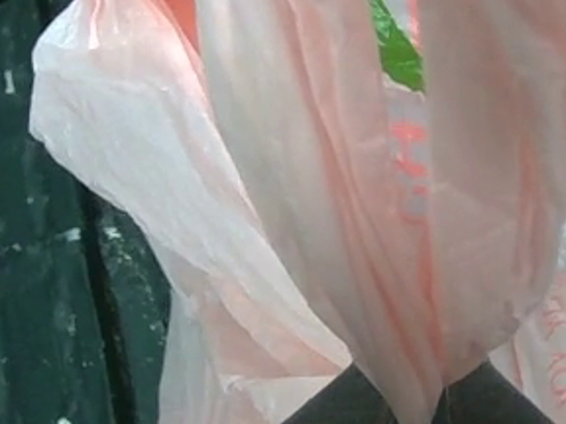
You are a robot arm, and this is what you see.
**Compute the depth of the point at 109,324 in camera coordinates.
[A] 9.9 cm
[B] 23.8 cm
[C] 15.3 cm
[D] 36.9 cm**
[D]

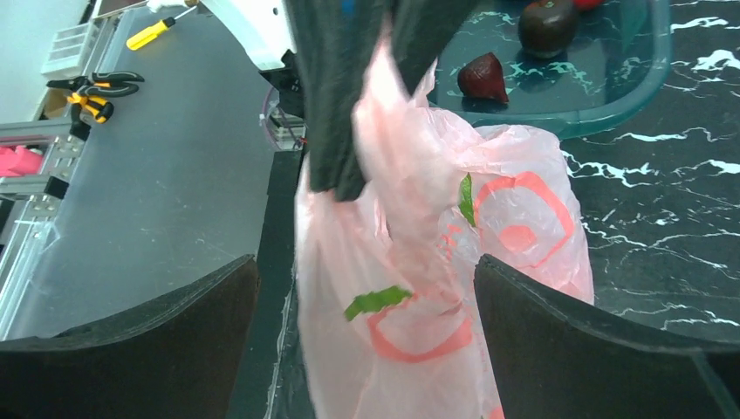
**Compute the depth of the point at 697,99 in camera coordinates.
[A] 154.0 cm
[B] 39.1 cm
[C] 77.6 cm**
[B]

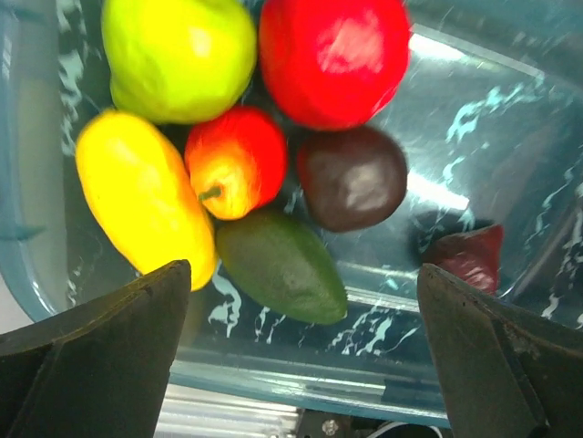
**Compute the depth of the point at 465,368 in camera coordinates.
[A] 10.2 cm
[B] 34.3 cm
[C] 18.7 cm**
[A]

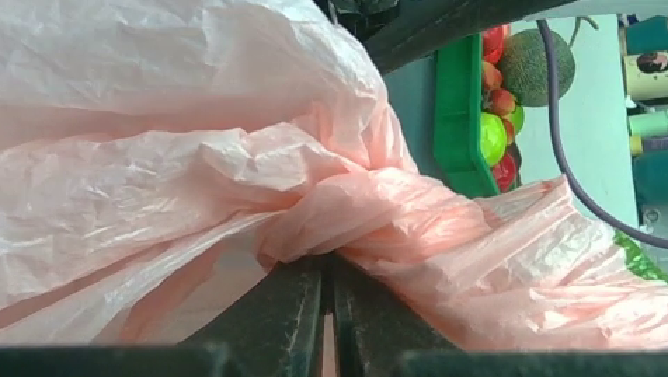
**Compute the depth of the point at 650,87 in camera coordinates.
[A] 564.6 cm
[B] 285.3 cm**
[B]

